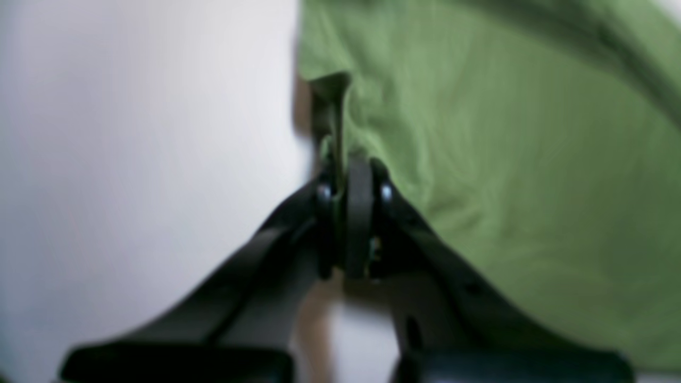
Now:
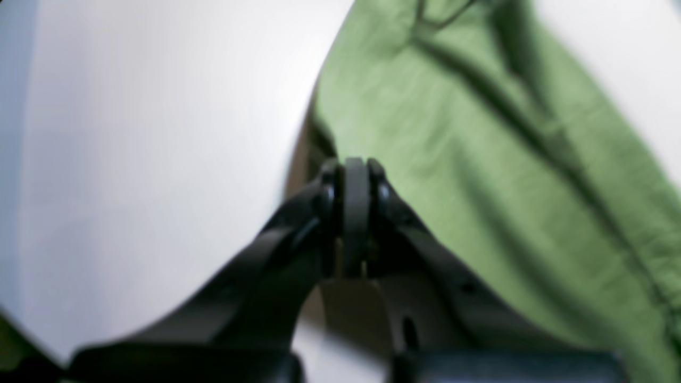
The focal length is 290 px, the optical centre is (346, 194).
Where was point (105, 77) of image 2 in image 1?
[77, 115]
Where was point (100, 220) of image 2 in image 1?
[80, 276]
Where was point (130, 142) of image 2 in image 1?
[107, 183]
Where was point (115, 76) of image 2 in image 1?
[88, 112]
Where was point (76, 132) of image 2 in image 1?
[50, 179]
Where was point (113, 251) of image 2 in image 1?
[97, 311]
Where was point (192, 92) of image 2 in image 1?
[172, 118]
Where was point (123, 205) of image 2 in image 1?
[105, 256]
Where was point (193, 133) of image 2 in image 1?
[176, 164]
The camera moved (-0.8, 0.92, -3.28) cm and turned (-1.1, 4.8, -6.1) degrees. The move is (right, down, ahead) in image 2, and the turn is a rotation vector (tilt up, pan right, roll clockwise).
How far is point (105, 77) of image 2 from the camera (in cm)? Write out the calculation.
Match in image 1: (77, 115)
Lens distortion: small
With the camera's turn undone = (77, 115) rotated by (1.1, -4.8, 6.1) degrees = (37, 70)
Disparity in x = 37 - 105 = -68 px
Pixels from centre = 37 - 346 = -309 px
Depth = (focal length * move right - pixels from centre * move ahead) / disparity = (290 * (-0.8) - (-309) * (-3.28)) / (-68) = (-232 - 1013.52) / (-68) = -1245.52 / (-68) = 18.3 cm
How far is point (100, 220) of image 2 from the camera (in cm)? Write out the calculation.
Match in image 1: (80, 276)
Lens distortion: small
With the camera's turn undone = (80, 276) rotated by (1.1, -4.8, 6.1) degrees = (25, 245)
Disparity in x = 25 - 100 = -75 px
Pixels from centre = 25 - 346 = -321 px
Depth = (focal length * move right - pixels from centre * move ahead) / disparity = (290 * (-0.8) - (-321) * (-3.28)) / (-75) = (-232 - 1052.88) / (-75) = -1284.88 / (-75) = 17.1 cm
